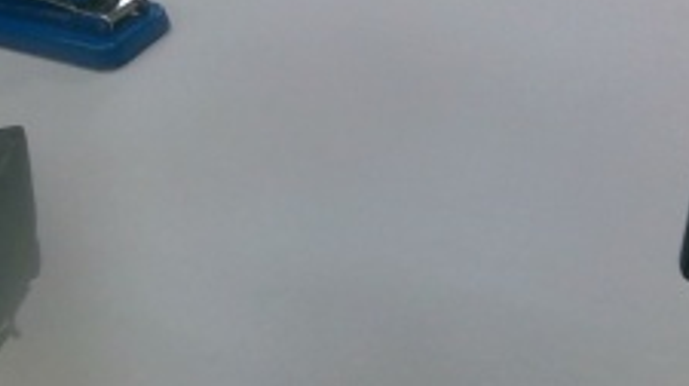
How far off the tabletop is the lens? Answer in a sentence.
It's 0.152 m up.
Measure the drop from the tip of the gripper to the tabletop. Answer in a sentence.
The drop is 0.082 m.
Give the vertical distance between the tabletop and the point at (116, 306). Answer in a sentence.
Its height is 0.000 m.
